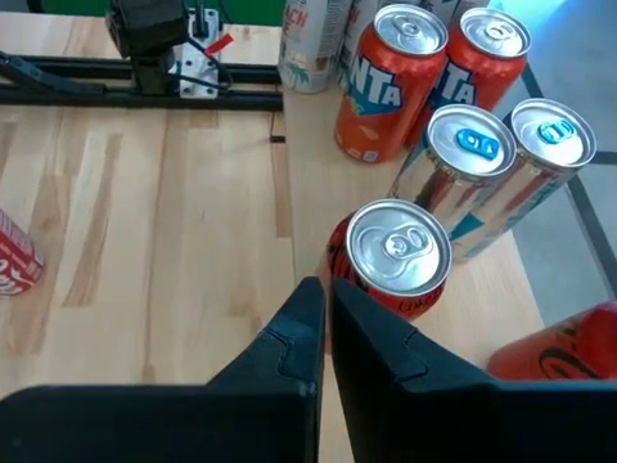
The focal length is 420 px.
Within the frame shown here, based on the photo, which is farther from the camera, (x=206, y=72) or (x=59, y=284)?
(x=206, y=72)

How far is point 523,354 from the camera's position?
10.55 inches

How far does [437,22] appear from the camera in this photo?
0.301 meters

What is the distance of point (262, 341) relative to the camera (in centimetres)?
7.1

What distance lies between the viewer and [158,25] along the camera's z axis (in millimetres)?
455

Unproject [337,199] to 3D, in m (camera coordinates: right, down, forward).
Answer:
(0.025, -0.028, 0.366)

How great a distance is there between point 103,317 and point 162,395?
450 mm

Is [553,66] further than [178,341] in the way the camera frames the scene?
Yes

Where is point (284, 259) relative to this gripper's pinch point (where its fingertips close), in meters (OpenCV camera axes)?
(-0.035, 0.015, 0.381)

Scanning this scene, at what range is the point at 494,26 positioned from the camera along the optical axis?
30.9cm

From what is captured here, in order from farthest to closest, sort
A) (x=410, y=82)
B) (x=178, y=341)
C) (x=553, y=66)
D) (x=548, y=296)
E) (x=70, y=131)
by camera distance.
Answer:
(x=553, y=66)
(x=548, y=296)
(x=70, y=131)
(x=178, y=341)
(x=410, y=82)

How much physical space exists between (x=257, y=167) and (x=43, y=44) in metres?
0.380

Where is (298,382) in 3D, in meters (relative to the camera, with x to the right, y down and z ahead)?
(-0.001, 0.021, 0.058)

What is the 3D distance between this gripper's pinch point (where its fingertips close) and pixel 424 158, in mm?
153

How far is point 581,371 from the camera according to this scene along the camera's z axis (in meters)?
0.217

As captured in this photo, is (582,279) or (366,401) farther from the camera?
(582,279)

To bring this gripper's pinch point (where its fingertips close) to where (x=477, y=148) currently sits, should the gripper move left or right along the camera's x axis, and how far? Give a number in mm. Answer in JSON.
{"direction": "right", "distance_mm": 87}

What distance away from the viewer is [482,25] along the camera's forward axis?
12.11 inches

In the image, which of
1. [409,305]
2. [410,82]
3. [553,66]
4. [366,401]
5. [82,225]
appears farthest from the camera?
[553,66]

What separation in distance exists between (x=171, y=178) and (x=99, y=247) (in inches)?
4.76

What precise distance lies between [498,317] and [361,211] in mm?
184

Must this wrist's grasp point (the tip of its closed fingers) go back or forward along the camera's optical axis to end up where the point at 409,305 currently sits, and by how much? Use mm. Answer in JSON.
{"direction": "forward", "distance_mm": 94}

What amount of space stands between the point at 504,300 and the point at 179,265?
1.082 ft

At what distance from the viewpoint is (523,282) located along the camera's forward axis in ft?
1.154

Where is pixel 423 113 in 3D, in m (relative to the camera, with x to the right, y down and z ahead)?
(0.096, -0.098, 0.350)

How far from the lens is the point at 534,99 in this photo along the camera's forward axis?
0.260m

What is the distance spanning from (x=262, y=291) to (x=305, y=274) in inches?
5.90
